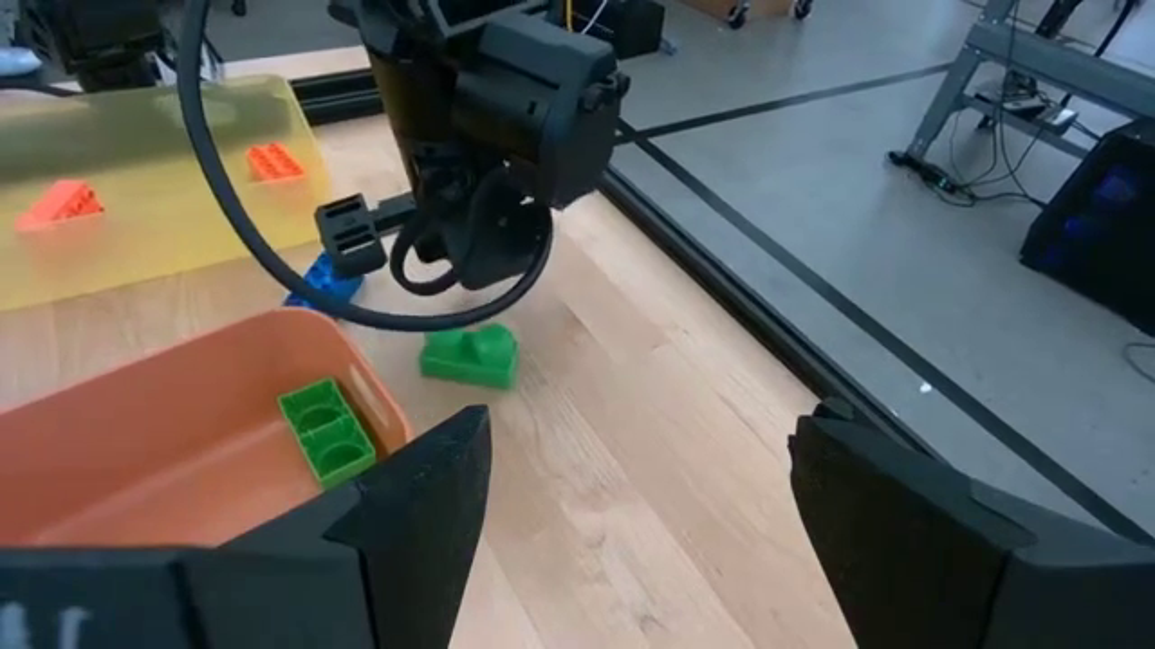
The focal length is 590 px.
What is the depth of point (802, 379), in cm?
42.7
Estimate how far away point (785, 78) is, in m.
2.937
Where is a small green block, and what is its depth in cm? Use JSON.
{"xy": [466, 357], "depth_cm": 39.0}
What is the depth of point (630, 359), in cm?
42.8
